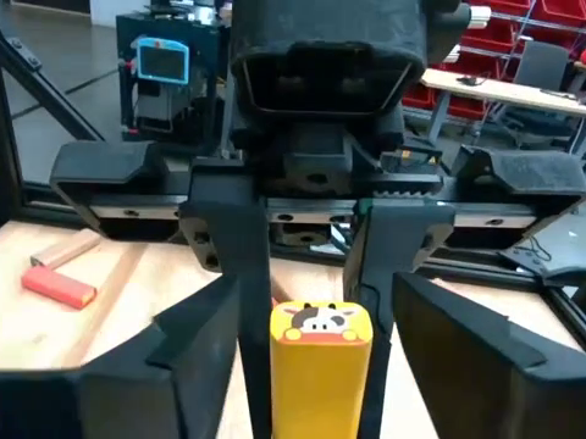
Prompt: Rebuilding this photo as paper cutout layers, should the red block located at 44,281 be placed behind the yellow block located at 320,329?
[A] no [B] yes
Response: B

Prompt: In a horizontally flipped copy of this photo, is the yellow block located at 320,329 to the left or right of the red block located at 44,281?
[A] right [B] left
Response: B

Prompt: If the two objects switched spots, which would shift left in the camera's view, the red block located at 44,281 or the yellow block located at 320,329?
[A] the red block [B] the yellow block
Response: B

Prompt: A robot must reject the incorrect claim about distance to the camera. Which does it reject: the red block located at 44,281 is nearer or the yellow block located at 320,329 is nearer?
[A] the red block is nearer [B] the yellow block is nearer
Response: A

